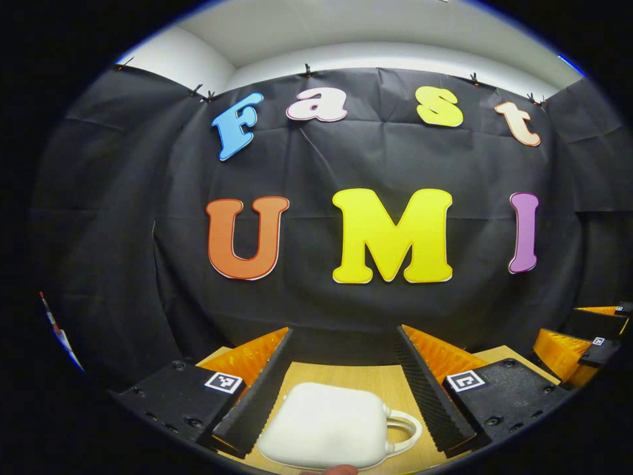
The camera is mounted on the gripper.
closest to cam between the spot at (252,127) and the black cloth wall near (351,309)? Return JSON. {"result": "black cloth wall near (351,309)"}
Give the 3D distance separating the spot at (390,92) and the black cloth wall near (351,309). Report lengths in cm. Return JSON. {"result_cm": 81.6}
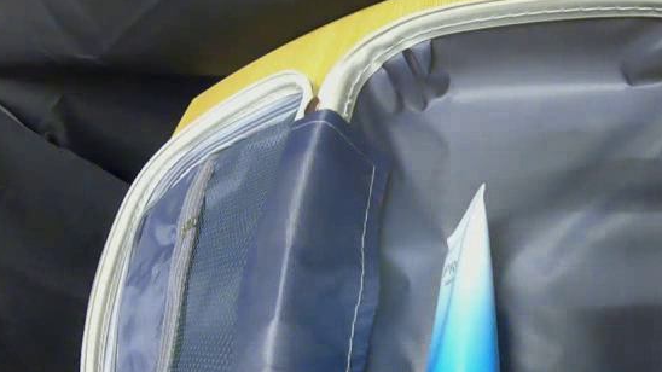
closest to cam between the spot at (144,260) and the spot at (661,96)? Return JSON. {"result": "spot at (661,96)"}
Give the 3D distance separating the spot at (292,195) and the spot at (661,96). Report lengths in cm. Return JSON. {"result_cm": 18.3}
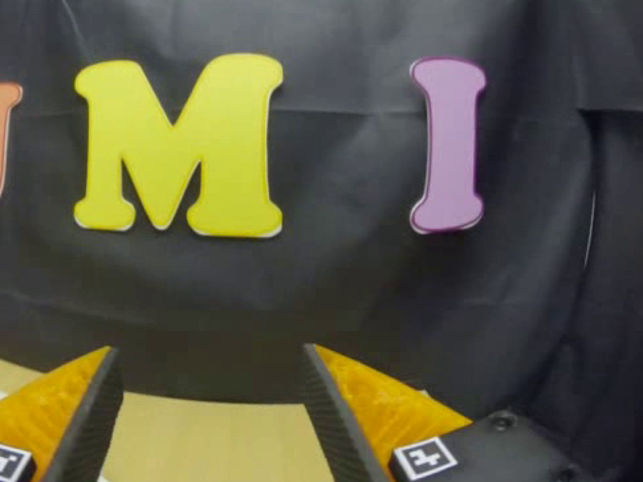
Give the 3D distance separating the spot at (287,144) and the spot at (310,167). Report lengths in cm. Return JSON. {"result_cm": 5.6}
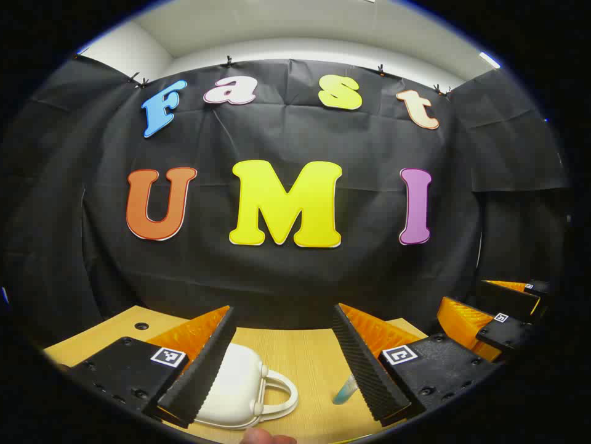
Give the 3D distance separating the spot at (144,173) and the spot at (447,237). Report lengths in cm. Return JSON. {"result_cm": 112.4}
